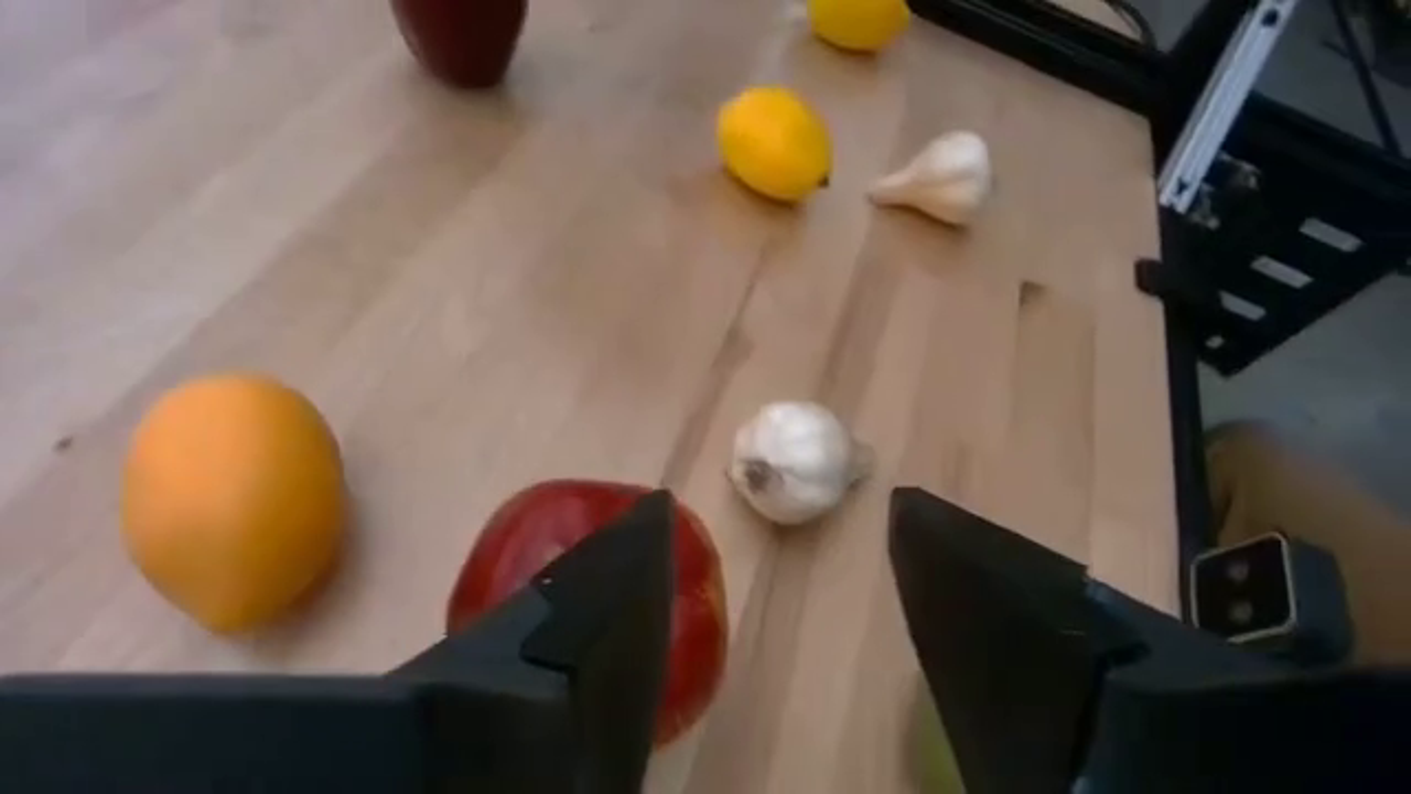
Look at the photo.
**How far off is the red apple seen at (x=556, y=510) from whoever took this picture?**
185 millimeters, roughly.

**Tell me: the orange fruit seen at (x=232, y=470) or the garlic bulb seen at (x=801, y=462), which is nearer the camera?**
The orange fruit is closer.

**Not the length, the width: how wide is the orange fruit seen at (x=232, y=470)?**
68 millimeters wide.

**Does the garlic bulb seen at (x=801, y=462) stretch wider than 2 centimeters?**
Yes

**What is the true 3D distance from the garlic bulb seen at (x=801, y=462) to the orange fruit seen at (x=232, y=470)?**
175 millimeters

